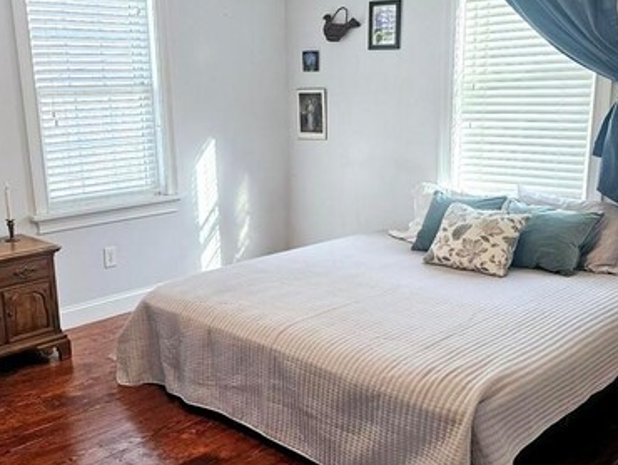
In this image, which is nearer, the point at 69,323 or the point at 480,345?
the point at 480,345

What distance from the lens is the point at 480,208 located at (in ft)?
12.1

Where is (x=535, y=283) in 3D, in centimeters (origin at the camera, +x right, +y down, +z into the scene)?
(103, 24, 311)

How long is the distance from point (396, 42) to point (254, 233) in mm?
1700

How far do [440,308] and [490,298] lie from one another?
27 cm

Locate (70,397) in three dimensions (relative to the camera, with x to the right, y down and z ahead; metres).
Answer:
(-1.13, 0.78, 3.13)

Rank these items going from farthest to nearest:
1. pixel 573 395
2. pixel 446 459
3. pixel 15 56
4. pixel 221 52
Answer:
pixel 221 52, pixel 15 56, pixel 573 395, pixel 446 459

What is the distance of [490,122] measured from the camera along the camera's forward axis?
3.97 meters

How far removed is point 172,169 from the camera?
175 inches

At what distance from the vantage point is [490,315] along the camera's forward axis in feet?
8.79

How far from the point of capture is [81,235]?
4.03 m

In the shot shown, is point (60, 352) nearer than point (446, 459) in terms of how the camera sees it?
No

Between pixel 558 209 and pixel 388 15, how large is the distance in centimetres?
169

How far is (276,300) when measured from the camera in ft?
9.57

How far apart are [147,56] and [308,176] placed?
4.79ft

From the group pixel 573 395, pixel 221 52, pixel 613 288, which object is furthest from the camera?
pixel 221 52

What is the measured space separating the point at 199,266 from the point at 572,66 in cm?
266

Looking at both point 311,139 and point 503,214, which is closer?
point 503,214

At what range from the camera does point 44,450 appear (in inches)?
104

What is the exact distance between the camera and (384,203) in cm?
460

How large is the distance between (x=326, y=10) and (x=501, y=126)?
5.12 ft

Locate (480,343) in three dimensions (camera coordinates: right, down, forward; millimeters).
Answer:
(601, 392, 2380)

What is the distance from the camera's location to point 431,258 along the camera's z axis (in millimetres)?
3492
